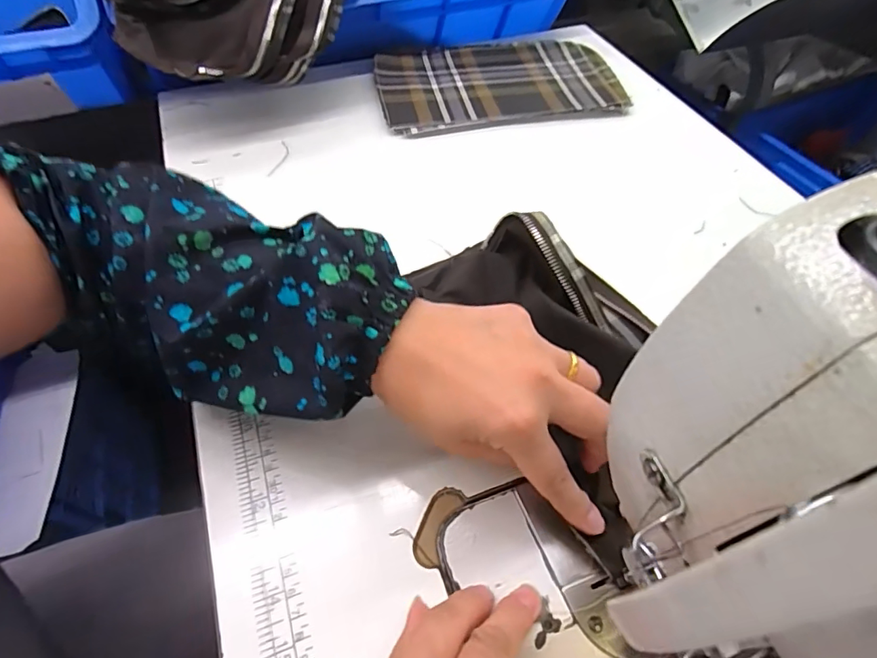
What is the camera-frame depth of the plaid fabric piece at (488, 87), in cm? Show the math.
Edges: (379, 98), (615, 73)
True size across the line of sight ≈ 26.5 cm
Apparent size = √((615 - 379)² + (98 - 73)²) = 237 px
Focal length ≈ 490 px
Distance = focal length · true size / apparent size = 490 · 26.5 / 237 = 54.8 cm
